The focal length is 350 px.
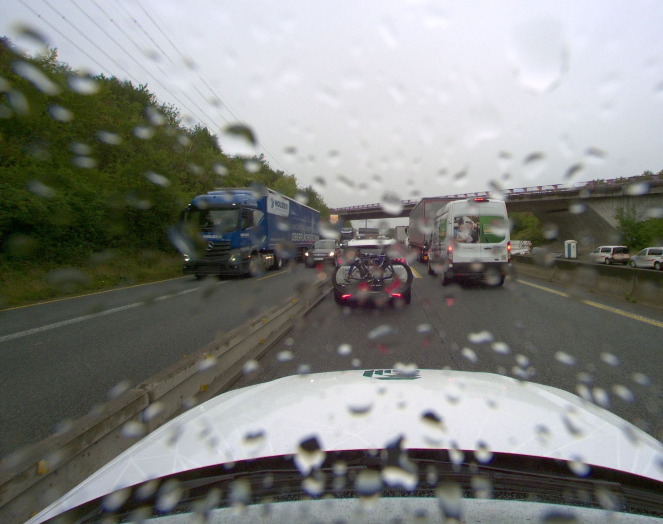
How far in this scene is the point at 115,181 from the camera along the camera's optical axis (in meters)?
21.6

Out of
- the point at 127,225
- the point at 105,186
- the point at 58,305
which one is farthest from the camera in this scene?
the point at 127,225

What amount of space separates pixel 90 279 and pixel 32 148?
6.94m

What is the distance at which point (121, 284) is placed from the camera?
1410 centimetres

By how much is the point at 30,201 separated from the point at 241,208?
670 centimetres

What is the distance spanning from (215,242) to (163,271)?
133 inches

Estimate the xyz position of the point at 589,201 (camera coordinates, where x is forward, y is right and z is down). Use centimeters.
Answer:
(4151, 3517, -799)

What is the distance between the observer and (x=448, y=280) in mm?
10703

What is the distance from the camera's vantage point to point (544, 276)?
39.3 ft

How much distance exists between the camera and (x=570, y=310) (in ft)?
21.7

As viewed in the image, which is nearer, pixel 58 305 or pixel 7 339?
pixel 7 339

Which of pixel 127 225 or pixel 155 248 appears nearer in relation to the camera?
pixel 127 225

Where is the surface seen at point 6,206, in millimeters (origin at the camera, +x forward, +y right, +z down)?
(13080, -10295, -1870)

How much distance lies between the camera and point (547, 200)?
161 ft

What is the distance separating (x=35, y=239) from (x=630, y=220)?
49082 mm

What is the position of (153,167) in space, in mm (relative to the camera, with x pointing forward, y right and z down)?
(20201, -9246, -5092)

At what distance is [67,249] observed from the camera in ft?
51.6

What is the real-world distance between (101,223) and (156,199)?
3051 mm

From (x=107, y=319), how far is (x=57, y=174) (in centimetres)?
1197

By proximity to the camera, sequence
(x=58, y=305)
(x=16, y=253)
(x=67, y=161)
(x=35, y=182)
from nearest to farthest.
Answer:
(x=58, y=305) → (x=16, y=253) → (x=35, y=182) → (x=67, y=161)

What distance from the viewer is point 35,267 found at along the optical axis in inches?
571

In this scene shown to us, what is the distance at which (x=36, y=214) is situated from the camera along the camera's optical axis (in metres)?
14.4

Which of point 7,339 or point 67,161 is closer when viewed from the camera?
point 7,339
